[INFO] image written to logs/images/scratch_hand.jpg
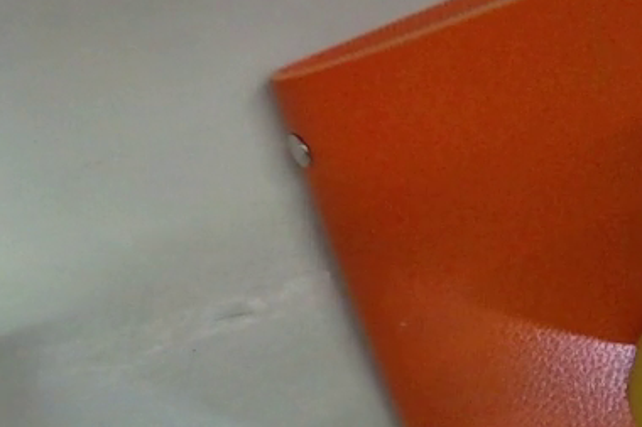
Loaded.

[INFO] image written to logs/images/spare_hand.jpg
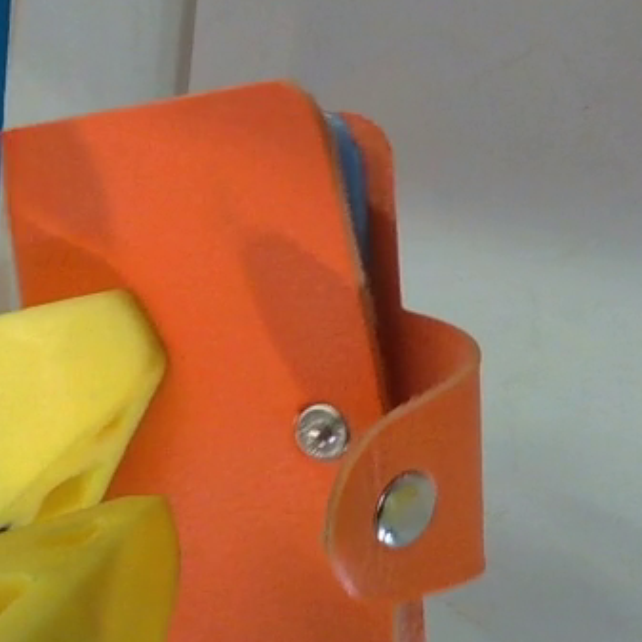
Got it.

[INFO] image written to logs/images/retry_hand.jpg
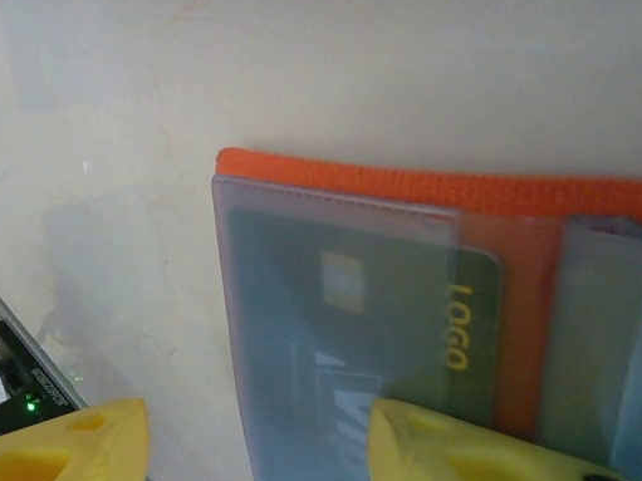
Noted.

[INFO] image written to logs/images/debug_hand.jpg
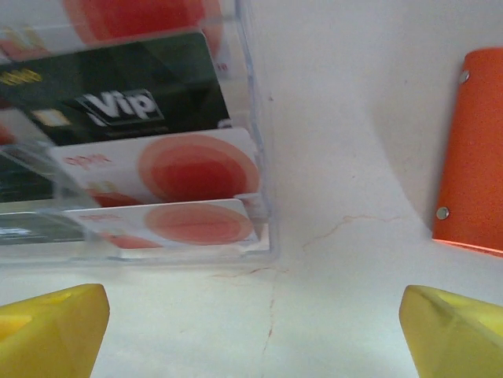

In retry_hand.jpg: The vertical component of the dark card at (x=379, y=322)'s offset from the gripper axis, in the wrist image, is 20 millimetres up.
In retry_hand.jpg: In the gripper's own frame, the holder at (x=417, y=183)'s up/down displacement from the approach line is 46 millimetres up.
